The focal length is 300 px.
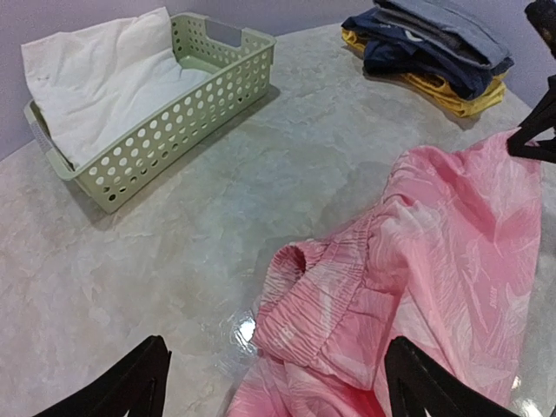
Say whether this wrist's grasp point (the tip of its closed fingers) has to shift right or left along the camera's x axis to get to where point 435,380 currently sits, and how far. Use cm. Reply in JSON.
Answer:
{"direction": "right", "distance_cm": 4.2}

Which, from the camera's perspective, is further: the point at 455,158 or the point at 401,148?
the point at 401,148

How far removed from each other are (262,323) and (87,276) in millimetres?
195

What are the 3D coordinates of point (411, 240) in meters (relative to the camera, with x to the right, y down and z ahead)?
(0.078, 0.021, 0.156)

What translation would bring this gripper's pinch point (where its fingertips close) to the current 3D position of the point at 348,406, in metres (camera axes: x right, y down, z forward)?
(0.043, 0.067, 0.051)

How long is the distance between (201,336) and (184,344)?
0.016 metres

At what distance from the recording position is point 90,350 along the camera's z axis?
0.212 meters

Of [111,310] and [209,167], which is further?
[209,167]

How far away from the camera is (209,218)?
0.291 m

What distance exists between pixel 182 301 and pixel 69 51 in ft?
1.167

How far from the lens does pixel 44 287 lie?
0.790 feet

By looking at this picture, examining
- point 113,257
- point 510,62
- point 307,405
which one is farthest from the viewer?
point 510,62

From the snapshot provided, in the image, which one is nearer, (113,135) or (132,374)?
(132,374)

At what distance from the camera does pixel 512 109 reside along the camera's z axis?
0.424 metres

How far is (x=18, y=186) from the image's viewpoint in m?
0.312

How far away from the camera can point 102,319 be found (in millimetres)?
229

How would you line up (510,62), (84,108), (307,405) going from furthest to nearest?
(510,62), (84,108), (307,405)

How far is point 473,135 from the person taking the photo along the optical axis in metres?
0.371

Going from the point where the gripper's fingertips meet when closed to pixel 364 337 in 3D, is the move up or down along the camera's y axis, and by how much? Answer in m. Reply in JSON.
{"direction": "down", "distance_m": 0.030}

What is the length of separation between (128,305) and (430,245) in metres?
0.252

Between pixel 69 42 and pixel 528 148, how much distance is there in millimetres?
538

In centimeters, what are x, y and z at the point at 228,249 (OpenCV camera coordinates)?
(-4.5, 4.3, 27.3)

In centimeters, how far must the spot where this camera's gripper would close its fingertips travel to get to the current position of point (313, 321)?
8.5

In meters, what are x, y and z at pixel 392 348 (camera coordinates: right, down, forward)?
(0.041, 0.051, 0.090)

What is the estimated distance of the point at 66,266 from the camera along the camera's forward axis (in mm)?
256

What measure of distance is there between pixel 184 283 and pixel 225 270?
4.0 cm

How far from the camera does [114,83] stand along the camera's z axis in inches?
14.01
